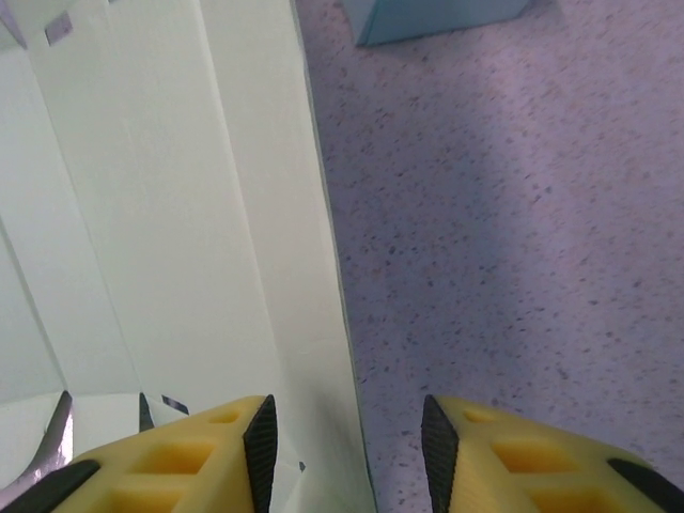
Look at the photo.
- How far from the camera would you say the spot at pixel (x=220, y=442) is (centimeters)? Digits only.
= 6.8
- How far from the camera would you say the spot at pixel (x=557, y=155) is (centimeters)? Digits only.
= 25.7
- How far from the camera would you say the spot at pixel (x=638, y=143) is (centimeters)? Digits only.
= 26.6
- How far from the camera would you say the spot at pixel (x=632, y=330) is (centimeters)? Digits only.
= 24.6
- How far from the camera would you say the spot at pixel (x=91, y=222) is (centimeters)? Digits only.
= 16.4
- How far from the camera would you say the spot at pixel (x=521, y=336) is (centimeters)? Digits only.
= 23.7
